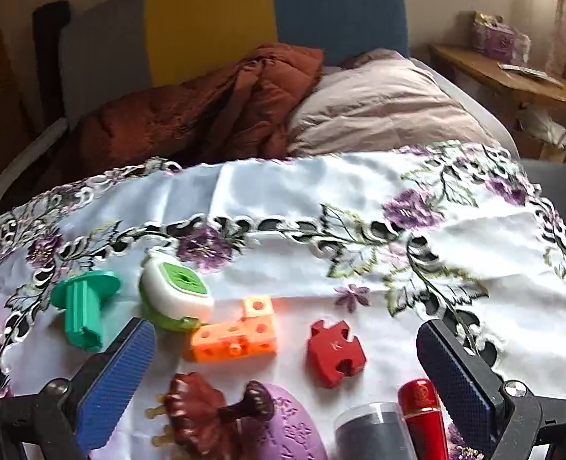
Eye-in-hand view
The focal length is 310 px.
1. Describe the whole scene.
Several small colourful objects, including green, orange, red and purple ones, sit on a white cloth with purple flowers and leafy embroidery. Two dark gripper fingers with blue pads reach in from the lower corners. Behind the table, a rust-coloured jacket and a pale pink garment lie on a seat, with a wooden side table to the right.
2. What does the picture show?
A robot gripper is positioned over a flowered tablecloth holding an assortment of small colourful objects.
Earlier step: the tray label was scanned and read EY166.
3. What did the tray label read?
The tray label read EY166.
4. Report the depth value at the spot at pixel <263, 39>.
28.6 in
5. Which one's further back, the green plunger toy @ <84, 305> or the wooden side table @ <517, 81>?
the wooden side table
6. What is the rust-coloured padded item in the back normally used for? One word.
Warmth
